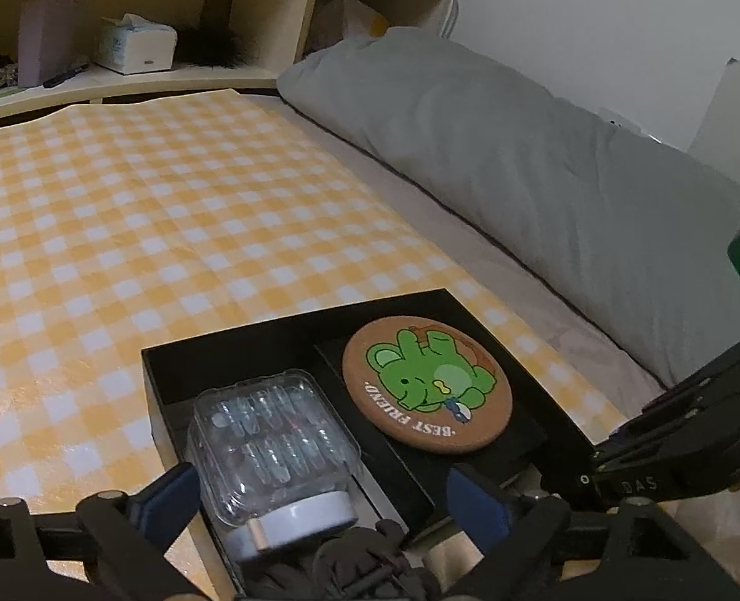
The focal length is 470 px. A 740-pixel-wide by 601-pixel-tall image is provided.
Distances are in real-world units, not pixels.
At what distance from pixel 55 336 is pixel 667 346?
1.828 ft

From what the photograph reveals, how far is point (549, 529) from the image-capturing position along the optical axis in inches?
3.09

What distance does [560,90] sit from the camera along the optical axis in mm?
783

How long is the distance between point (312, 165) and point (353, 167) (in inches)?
2.49

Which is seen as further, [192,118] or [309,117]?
[309,117]

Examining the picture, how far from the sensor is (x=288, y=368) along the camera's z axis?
0.266m

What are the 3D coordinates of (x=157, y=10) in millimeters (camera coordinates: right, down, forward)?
(-389, -587, 718)

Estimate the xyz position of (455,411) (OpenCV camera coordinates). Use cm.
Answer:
(4.5, 5.7, 23.6)

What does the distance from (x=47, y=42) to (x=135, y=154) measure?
310 mm

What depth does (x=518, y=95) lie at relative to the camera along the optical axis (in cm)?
64.1

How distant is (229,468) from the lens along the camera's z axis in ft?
0.687

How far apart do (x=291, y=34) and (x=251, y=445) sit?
0.747 m

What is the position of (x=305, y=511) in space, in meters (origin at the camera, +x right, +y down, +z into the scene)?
(-0.026, 0.088, 0.180)

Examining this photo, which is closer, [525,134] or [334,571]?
[334,571]

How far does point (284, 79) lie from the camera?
708 millimetres

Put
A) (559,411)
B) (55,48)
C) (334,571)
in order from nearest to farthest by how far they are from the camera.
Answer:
(334,571) < (559,411) < (55,48)

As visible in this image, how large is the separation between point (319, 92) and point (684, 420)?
65.2cm

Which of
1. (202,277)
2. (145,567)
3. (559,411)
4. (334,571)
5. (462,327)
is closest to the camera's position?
(145,567)

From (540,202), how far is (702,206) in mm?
242

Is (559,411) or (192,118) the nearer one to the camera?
(559,411)

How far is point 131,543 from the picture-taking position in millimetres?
68

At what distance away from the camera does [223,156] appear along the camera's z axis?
1.674ft

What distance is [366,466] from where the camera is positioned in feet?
0.779
